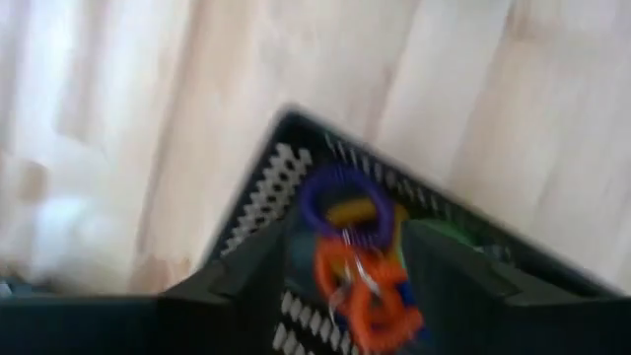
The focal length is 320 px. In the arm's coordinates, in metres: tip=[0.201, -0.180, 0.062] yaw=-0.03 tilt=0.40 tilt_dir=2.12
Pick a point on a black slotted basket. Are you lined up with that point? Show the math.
Black slotted basket: at (306, 144)
Spot straight below the gripper: (364, 213)
Offset right in the picture: about -0.029 m
Offset up in the picture: about 0.037 m
Picture right, in the arm's axes = (cos(yaw), sin(yaw)) = (cos(-0.03), sin(-0.03)) = (1.000, -0.030)
Picture up, in the arm's axes = (-sin(yaw), cos(yaw)) = (0.030, 1.000)
Move = offset right * picture right + offset up * picture up = -0.029 * (1.000, -0.030) + 0.037 * (0.030, 1.000) = (-0.028, 0.038) m
New position = tip + move = (0.201, -0.180) + (-0.028, 0.038) = (0.173, -0.142) m
Length of the move = sqrt((-0.028)^2 + 0.038^2) = 0.047 m
Lined up (within 0.02 m)? 0.047 >= 0.02, so no
